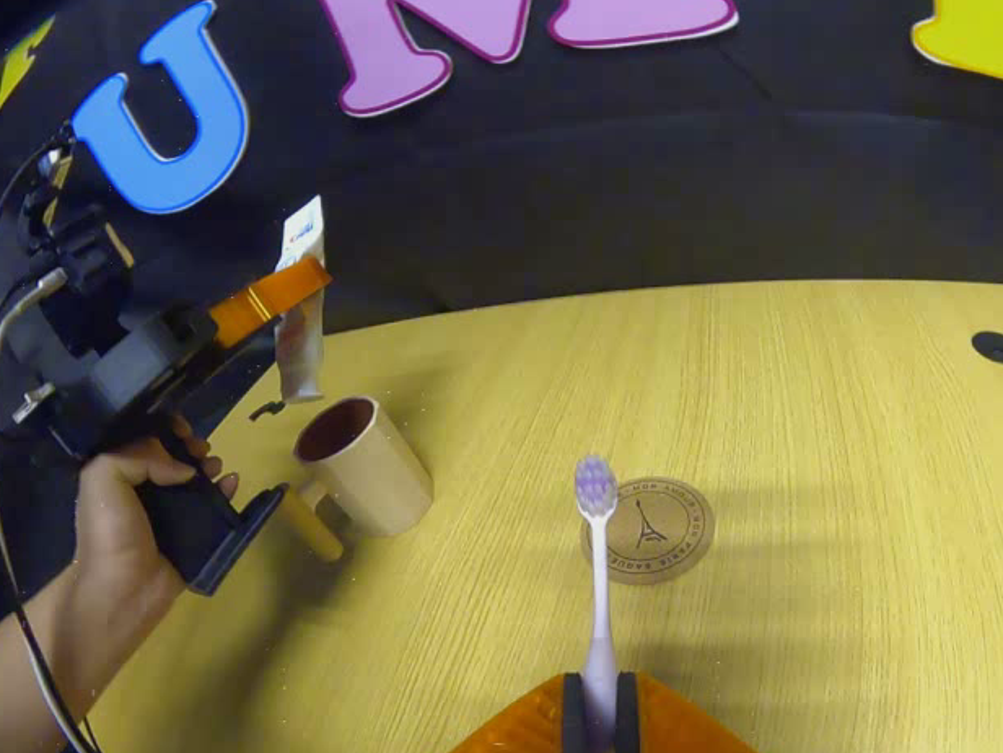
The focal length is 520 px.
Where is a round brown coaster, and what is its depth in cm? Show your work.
Pixel: (660, 528)
Edges: (606, 531), (712, 531)
Span in the image = 712 - 606 = 106 px
True span ≈ 7.2 cm
Distance from the camera = focal length · true span / span in the image = 520 · 7.2 / 106 = 35.3 cm
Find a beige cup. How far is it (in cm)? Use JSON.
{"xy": [355, 455], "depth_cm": 34.1}
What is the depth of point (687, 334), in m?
0.51
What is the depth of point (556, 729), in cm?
10.9
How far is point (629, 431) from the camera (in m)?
0.42
